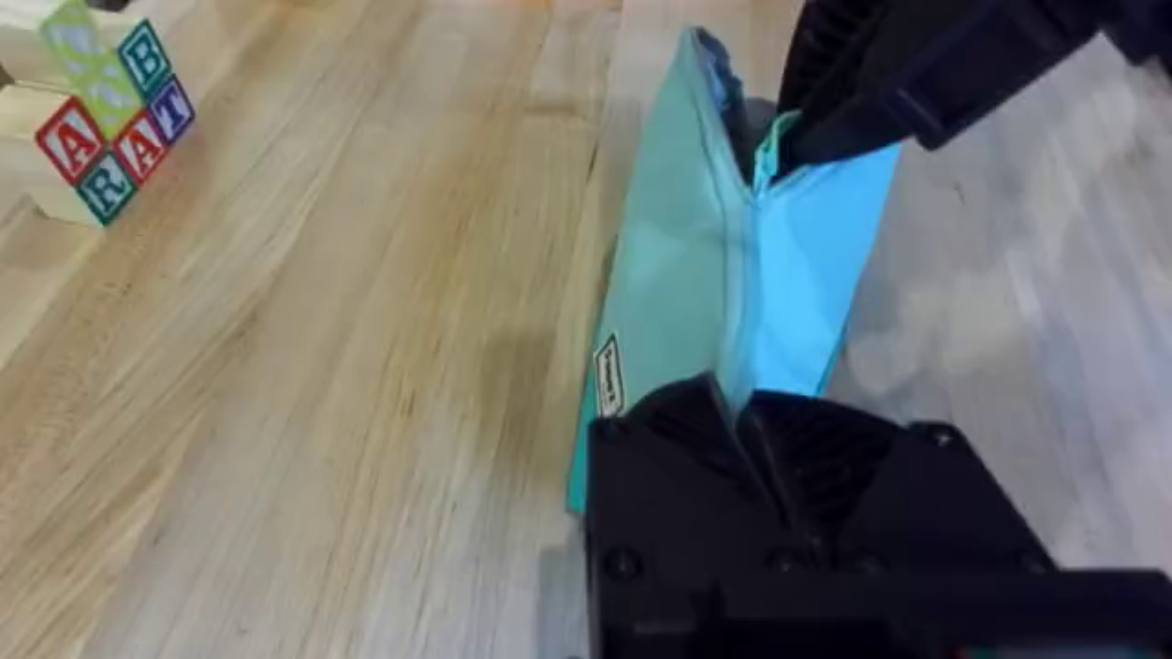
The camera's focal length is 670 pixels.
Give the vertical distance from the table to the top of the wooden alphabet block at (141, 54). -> 57 mm.
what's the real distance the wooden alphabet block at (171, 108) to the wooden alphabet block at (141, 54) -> 32 mm.
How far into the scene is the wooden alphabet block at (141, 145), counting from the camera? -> 343 mm.
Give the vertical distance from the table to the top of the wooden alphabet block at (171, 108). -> 25 mm.
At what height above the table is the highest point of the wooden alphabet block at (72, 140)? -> 56 mm.
